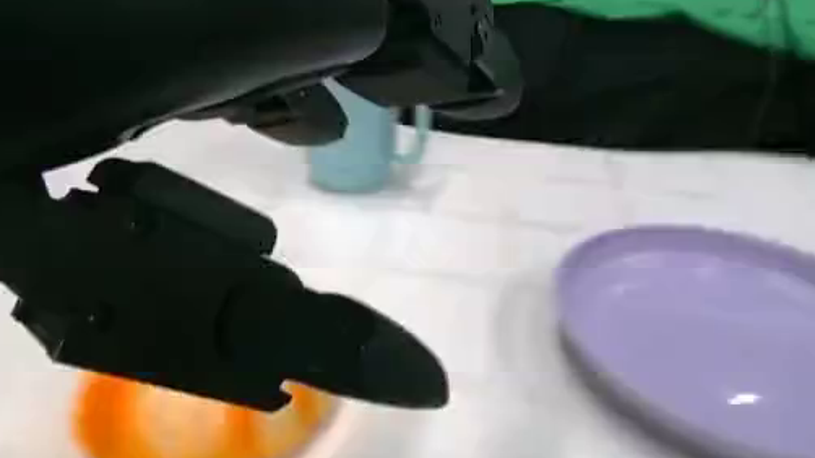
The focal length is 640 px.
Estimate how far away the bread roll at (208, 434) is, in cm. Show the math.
True size: about 10.0 cm
Edge pixels: (71, 428), (311, 440)
Size in the image = sqrt((311 - 71)^2 + (440 - 428)^2) = 240 px
Distance = focal length * true size / size in the image = 640 * 10.0 / 240 = 26.7 cm
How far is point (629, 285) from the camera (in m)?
0.38
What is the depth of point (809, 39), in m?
0.74
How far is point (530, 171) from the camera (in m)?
0.56
